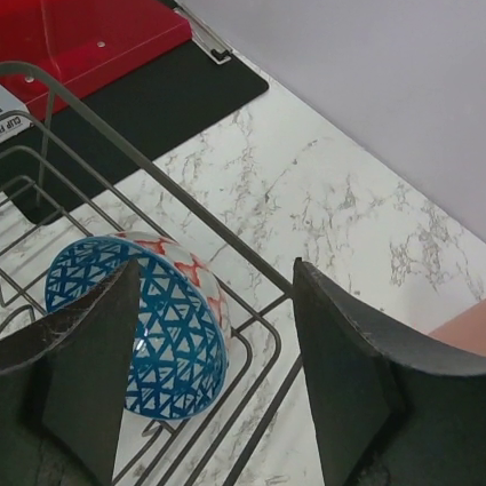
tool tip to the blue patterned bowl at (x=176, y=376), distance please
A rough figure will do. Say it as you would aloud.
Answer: Sixteen centimetres
